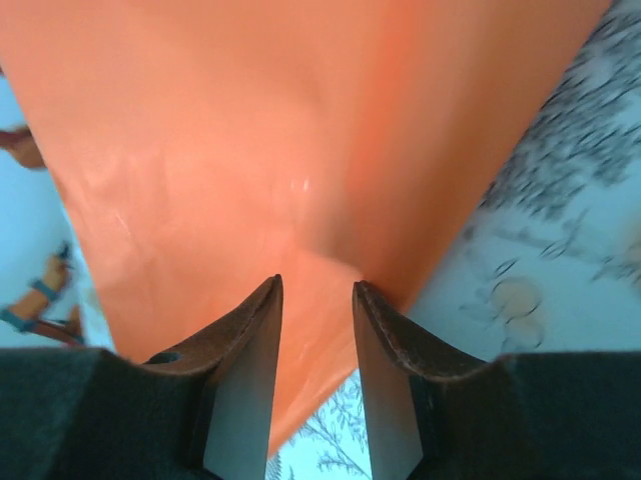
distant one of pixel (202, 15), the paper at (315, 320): The paper at (315, 320)
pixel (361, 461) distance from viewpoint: 17.3 cm
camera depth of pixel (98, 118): 19.6 cm
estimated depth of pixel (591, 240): 9.4 cm
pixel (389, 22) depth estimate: 11.2 cm
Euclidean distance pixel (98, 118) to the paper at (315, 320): 14.7 cm
